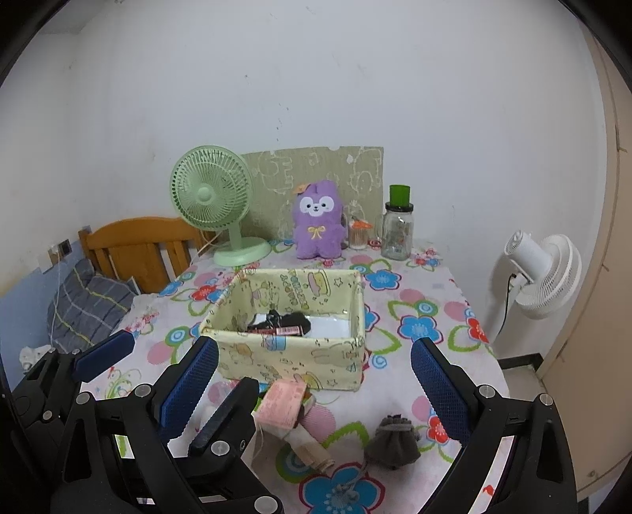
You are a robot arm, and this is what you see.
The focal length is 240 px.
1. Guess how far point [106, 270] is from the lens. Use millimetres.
The camera is 955 millimetres from point [106, 270].
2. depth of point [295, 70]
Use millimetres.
Point [295, 70] sits about 509 millimetres away.
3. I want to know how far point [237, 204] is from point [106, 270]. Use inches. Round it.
~41 inches
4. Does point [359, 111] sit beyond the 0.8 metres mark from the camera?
No.
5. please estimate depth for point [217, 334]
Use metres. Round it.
0.26 metres.
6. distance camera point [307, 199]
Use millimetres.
Close to 627 millimetres.
